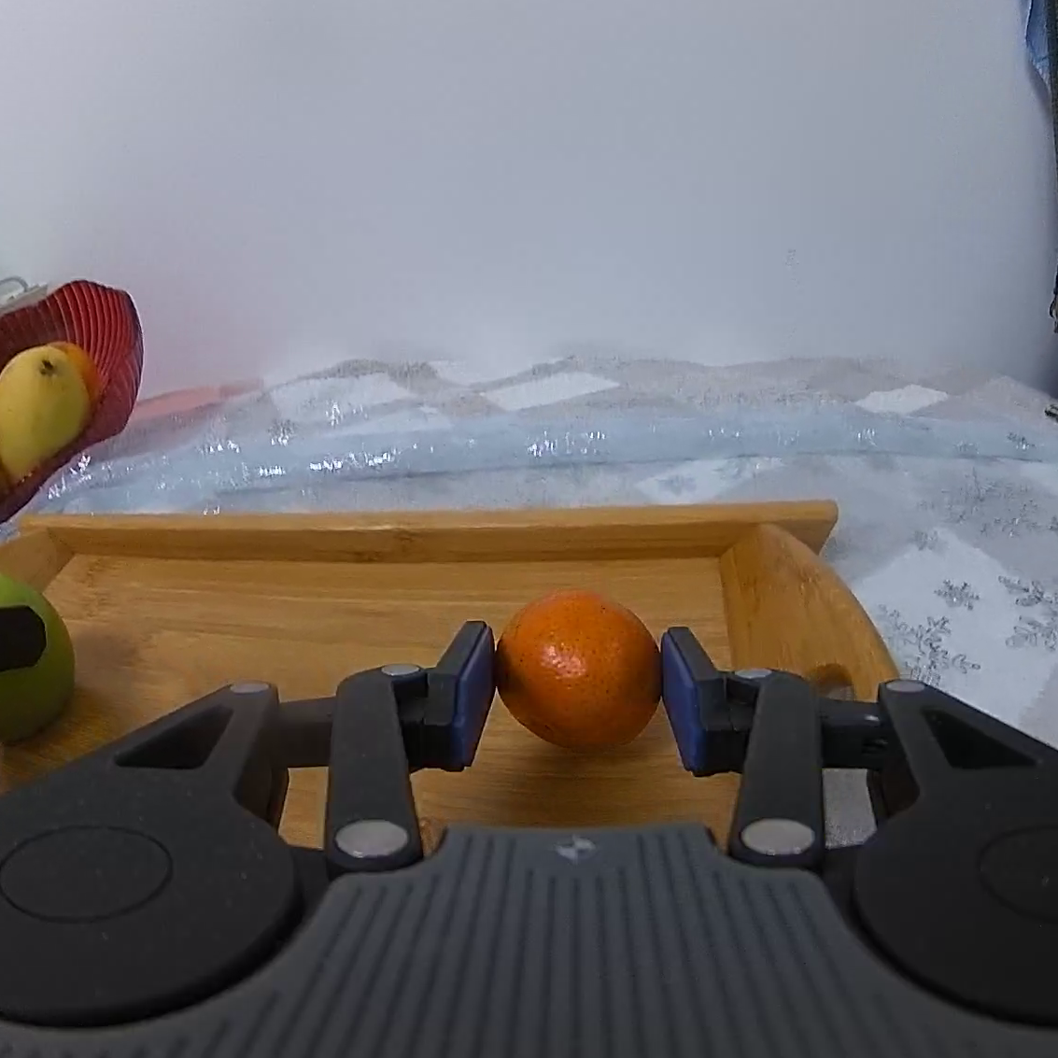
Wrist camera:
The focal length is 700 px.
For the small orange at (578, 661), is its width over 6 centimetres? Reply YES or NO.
NO.
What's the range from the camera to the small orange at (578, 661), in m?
0.127 metres.
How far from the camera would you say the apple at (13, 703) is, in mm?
163 millimetres.
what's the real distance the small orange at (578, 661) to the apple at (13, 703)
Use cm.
19.5 centimetres.
